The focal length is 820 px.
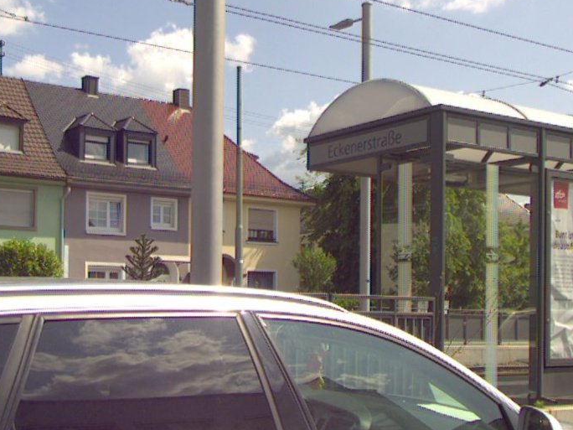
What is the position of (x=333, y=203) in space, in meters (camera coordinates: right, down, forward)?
(2.11, -0.48, 40.06)

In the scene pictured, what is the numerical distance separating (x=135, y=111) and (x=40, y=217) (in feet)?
29.9

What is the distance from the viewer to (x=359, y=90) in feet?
27.9

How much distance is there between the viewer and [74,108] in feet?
122

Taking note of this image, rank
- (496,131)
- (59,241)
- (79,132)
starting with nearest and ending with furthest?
(496,131), (59,241), (79,132)

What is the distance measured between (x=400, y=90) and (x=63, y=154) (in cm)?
2785

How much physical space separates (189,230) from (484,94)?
4108 millimetres

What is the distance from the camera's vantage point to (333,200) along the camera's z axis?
132 ft

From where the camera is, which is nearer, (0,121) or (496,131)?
(496,131)

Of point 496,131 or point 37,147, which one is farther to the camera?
point 37,147

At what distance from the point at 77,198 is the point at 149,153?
4721 mm

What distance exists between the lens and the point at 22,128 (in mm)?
33944

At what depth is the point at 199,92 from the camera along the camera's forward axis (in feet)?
20.8

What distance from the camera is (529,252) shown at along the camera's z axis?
853cm

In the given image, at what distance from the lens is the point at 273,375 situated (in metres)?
2.96

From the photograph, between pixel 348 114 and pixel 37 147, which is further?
pixel 37 147

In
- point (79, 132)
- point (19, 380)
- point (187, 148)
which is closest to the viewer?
point (19, 380)

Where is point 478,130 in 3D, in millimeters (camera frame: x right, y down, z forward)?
(1722, -729, 8109)

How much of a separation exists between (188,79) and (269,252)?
33731 millimetres

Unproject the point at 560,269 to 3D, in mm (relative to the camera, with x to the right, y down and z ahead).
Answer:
(2668, 541, 8797)

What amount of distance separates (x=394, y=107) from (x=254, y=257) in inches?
1238

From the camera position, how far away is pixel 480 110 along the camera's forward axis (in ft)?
26.6

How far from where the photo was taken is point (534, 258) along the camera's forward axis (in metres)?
8.59
